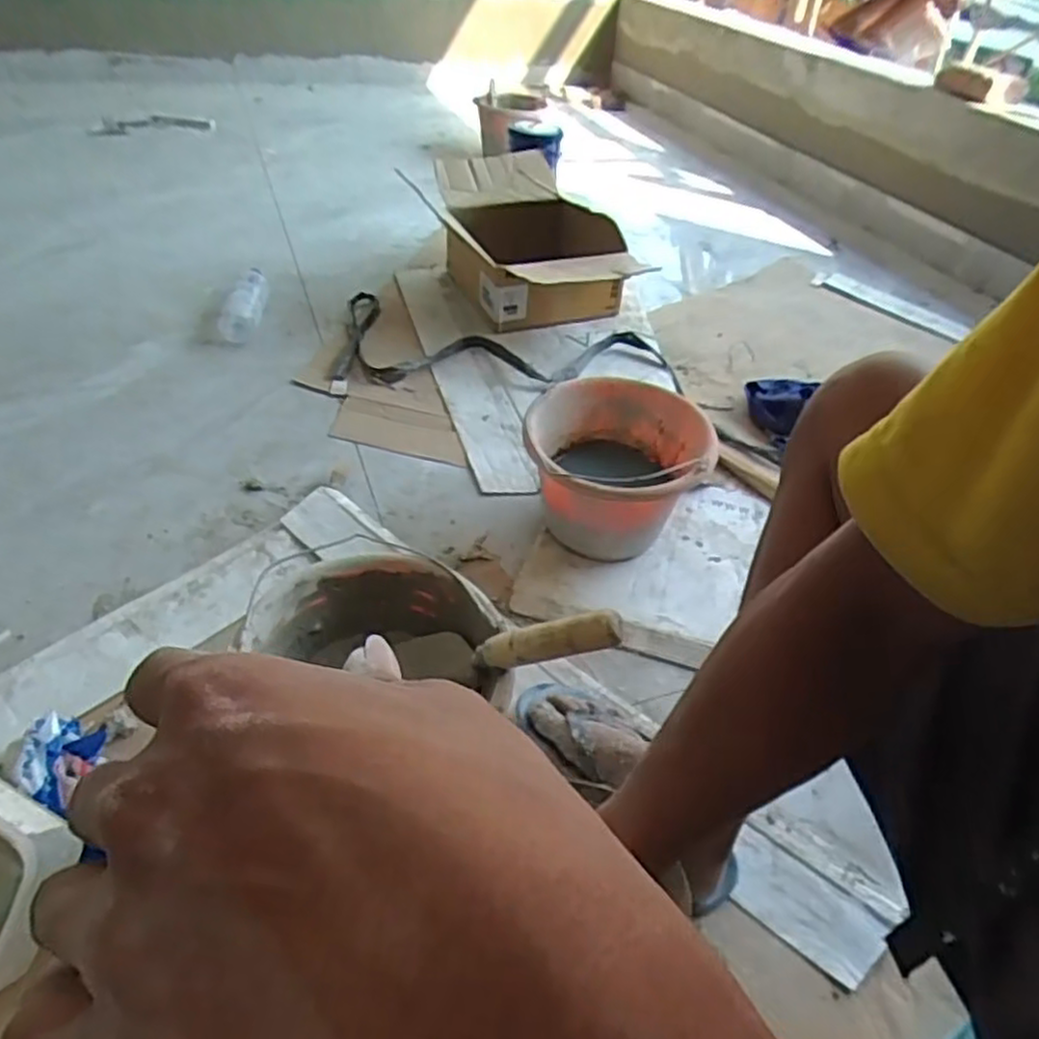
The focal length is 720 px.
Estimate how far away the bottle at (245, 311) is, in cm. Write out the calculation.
Opposite edges: (263, 275), (223, 342)
Actual size ≈ 14.8 cm
Size in pixels = √((263 - 223)² + (342 - 275)²) = 78 px
Distance = focal length · actual size / size in pixels = 720 · 14.8 / 78 = 136.6 cm
